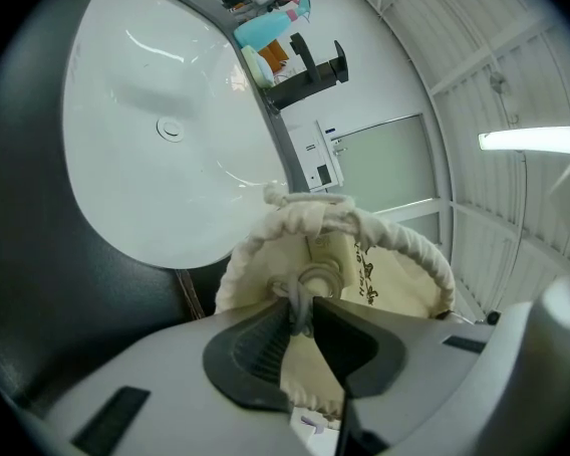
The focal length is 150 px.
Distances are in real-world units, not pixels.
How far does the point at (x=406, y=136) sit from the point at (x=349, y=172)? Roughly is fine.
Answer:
1.2 metres
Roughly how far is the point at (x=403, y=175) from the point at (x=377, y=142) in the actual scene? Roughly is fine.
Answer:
0.8 metres
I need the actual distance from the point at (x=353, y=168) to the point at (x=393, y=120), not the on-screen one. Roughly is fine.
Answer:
1.1 metres
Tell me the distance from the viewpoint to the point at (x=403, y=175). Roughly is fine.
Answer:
2.1 metres
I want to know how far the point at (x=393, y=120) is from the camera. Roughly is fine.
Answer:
1.8 metres
